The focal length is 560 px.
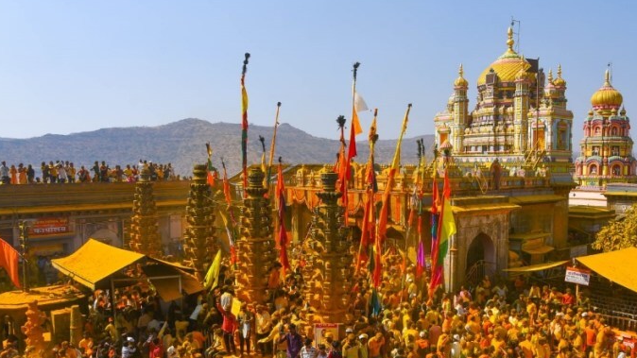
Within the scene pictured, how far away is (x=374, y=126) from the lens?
16197 millimetres

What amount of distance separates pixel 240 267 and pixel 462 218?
9229mm

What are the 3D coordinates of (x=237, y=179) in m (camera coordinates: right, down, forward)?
(-4.75, 0.03, 34.04)

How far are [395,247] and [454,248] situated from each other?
2941 millimetres

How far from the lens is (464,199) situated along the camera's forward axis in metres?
20.6

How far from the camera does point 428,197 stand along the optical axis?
20.1m

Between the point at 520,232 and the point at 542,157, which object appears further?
the point at 542,157

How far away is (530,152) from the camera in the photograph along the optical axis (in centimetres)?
4221

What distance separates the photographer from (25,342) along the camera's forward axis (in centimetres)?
1278

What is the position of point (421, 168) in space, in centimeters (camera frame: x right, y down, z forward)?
(362, -36, 1922)

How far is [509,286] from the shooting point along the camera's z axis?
64.7ft

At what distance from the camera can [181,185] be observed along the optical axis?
96.3 feet

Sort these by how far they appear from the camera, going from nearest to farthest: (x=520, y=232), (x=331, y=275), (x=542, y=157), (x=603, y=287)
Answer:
(x=331, y=275) < (x=603, y=287) < (x=520, y=232) < (x=542, y=157)

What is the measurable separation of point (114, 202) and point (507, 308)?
718 inches

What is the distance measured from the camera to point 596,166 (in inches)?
2000

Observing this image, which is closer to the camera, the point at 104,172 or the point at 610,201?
the point at 104,172

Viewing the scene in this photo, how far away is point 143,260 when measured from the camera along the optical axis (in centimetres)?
1458

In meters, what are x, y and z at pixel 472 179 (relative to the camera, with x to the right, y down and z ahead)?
(6.49, 0.00, 23.05)

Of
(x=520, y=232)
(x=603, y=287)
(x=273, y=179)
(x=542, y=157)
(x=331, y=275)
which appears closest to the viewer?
(x=331, y=275)

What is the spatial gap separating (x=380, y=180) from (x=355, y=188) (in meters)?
1.09

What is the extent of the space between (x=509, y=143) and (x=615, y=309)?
33528 millimetres

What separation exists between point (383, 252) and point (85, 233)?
515 inches

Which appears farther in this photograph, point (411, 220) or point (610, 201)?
point (610, 201)
